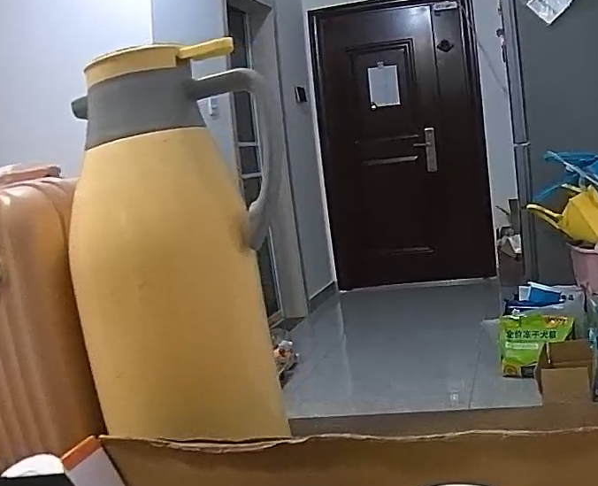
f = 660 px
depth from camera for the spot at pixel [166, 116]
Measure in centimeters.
around 44.7 cm
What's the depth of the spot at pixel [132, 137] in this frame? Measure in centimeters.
around 44.3 cm
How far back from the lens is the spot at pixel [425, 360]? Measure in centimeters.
around 306.7 cm
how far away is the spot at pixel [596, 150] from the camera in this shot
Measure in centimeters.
around 264.4 cm
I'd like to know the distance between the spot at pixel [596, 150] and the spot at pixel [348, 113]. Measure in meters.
around 2.246 m
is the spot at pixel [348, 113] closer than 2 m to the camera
no
